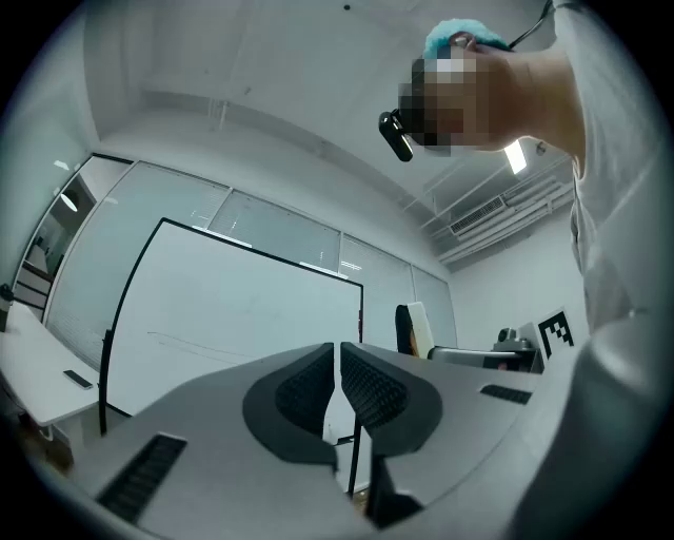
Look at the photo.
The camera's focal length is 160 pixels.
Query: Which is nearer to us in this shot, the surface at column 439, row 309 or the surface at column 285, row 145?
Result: surface at column 285, row 145
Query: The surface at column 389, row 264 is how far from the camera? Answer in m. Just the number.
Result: 1.79
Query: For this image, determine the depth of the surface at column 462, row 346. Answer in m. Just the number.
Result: 1.94
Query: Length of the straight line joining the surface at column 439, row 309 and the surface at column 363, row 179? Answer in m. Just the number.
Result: 2.22
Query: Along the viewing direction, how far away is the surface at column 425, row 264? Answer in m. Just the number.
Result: 2.25
